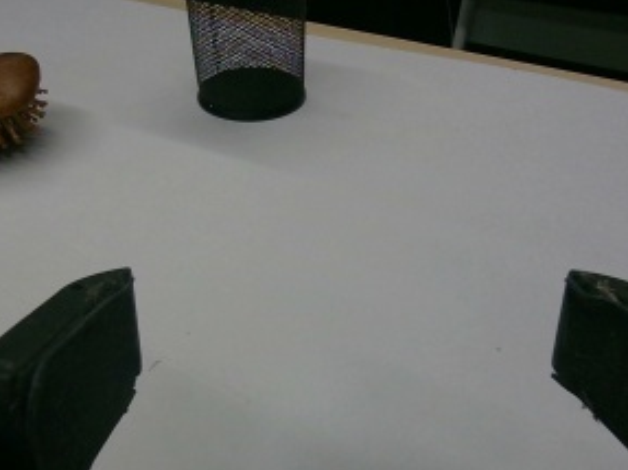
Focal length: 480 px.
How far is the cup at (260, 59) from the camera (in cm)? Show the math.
Actual span ≈ 7.4 cm
Edges: (195, 59), (303, 59)
Span in the image = 303 - 195 = 108 px
Distance from the camera = focal length × actual span / span in the image = 480 × 7.4 / 108 = 32.9 cm
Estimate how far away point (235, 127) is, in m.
0.335
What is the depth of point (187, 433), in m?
0.173
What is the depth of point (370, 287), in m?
0.227
